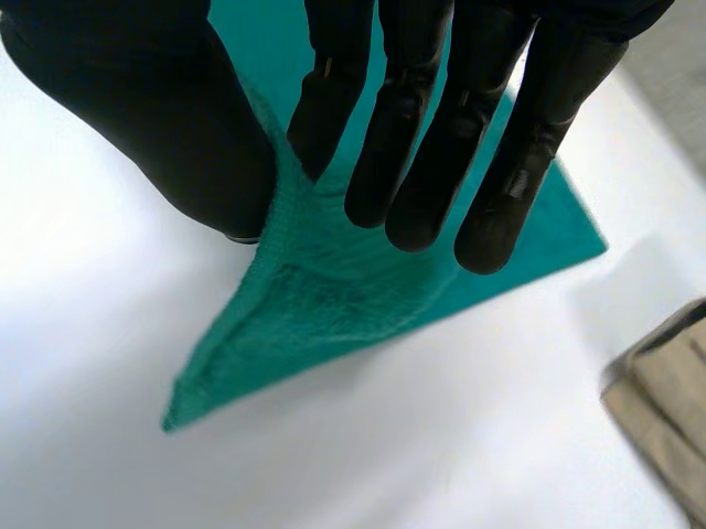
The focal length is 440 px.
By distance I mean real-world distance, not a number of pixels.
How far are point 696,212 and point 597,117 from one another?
0.573 ft

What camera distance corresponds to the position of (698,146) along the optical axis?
0.532 m

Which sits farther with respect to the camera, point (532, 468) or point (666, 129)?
point (666, 129)

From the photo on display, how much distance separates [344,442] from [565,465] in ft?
0.491

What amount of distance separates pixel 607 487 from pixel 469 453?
10.5cm

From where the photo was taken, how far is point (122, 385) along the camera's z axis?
18.9 cm

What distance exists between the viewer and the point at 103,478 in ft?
0.586

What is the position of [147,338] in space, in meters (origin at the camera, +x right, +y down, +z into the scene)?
(-0.095, 0.037, 0.204)

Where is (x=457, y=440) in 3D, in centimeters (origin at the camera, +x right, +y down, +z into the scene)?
(6.1, 10.1, 24.4)

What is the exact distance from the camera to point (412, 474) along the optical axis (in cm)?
22.2

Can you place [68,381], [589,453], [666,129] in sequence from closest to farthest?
[68,381], [589,453], [666,129]

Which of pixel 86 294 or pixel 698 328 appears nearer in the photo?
pixel 86 294

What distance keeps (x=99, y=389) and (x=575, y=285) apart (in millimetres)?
364

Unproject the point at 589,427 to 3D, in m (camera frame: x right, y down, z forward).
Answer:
(0.164, 0.114, 0.294)

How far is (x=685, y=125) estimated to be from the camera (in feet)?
1.756

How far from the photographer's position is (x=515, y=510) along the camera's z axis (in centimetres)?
23.5

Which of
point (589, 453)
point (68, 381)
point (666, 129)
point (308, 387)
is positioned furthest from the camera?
point (666, 129)

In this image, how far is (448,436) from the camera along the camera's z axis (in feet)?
0.798

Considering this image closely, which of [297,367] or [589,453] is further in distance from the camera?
[589,453]

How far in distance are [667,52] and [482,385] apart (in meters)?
0.518

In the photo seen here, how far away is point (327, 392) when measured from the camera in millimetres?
227

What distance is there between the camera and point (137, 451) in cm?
18.3

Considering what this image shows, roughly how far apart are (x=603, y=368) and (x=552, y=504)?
5.22 inches
